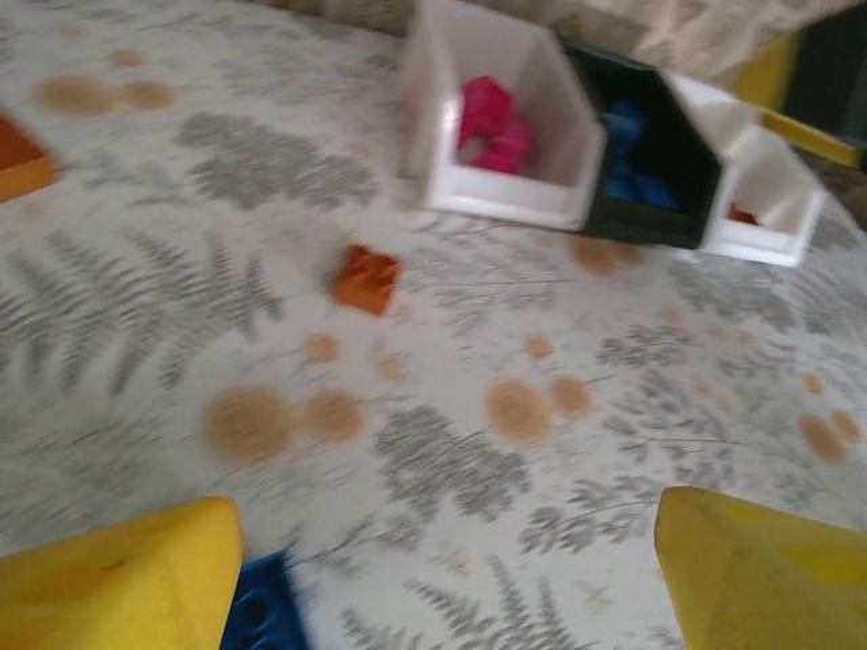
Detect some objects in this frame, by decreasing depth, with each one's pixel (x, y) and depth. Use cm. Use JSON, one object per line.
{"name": "white plastic bin", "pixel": [770, 182], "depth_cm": 49.7}
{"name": "blue toy brick", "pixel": [626, 123], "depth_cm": 47.2}
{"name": "black plastic bin", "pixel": [671, 149], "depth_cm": 45.5}
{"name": "blue toy brick", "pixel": [652, 191], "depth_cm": 44.2}
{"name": "white plastic bin", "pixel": [450, 42], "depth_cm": 42.5}
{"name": "blue toy brick", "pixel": [614, 187], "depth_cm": 41.7}
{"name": "pink toy brick", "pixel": [514, 140], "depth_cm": 40.6}
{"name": "pink toy brick", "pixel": [488, 106], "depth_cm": 40.1}
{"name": "pink toy brick", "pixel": [489, 160], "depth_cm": 39.7}
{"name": "orange toy brick", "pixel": [367, 279], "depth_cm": 29.5}
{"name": "orange toy brick", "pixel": [26, 168], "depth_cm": 26.1}
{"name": "blue toy brick", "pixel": [264, 614], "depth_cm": 18.8}

